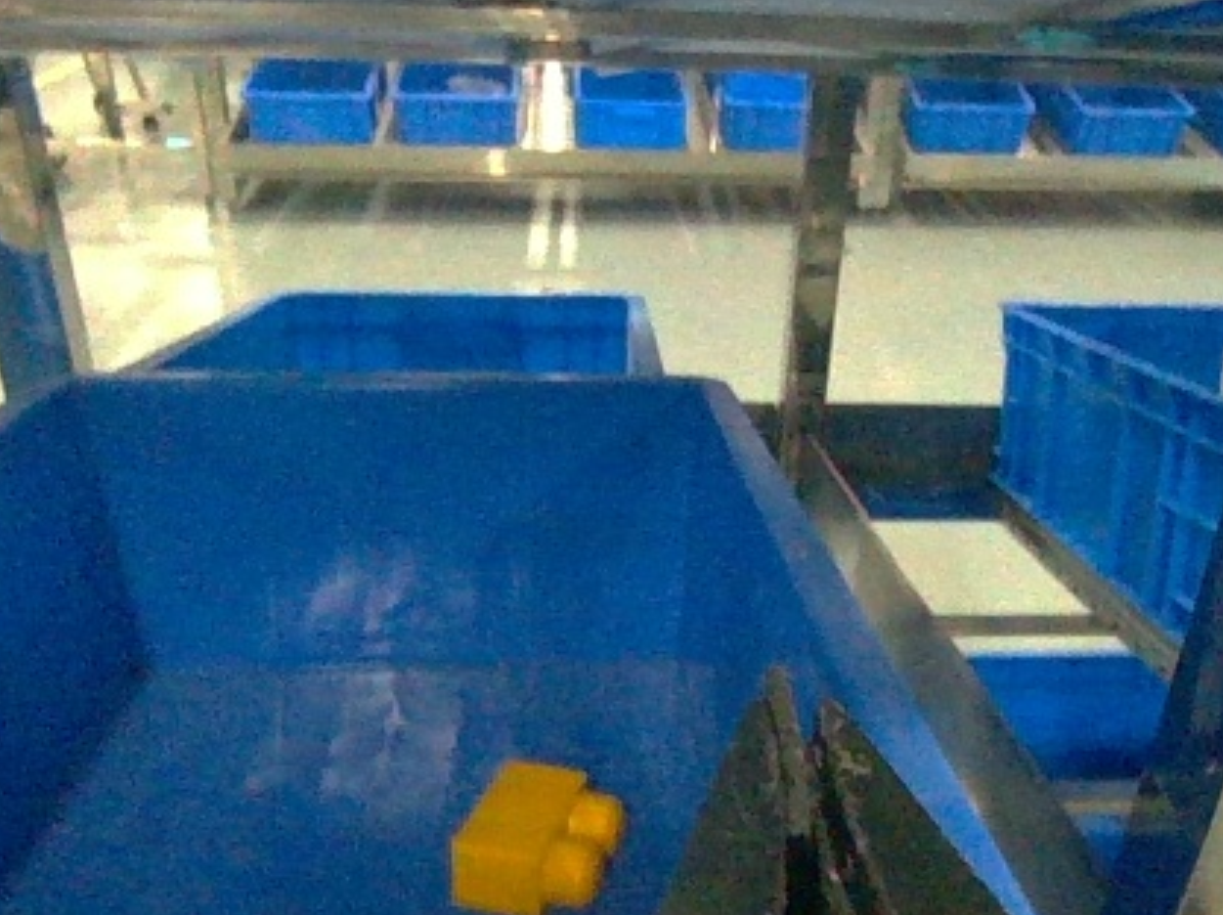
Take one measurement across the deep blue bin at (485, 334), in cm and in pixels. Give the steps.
Actual span ≈ 34.3 cm
Opposite edges: (200, 334), (652, 334)
Apparent span = 652 − 200 = 452 px
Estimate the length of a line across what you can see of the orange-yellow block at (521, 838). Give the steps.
Actual span ≈ 6.0 cm
Opposite edges: (464, 827), (608, 856)
Apparent span = √((608 − 464)² + (856 − 827)²) = 147 px
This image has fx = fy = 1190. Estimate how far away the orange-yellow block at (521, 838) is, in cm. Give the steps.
Depth = focal length × actual span ÷ apparent span = 1190 × 6.0 ÷ 147 = 48.6 cm
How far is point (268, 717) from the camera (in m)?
0.622
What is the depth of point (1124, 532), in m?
0.855
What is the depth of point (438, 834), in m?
0.536
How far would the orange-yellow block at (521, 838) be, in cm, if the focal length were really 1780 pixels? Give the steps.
Depth = focal length × actual span ÷ apparent span = 1780 × 6.0 ÷ 147 = 72.7 cm
